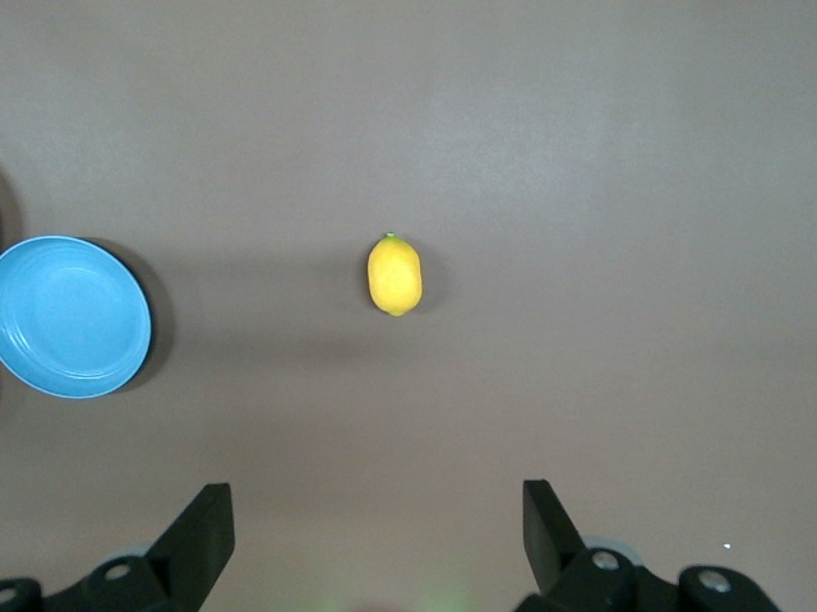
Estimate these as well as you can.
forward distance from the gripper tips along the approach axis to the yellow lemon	0.379 m
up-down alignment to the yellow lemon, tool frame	0.047 m up
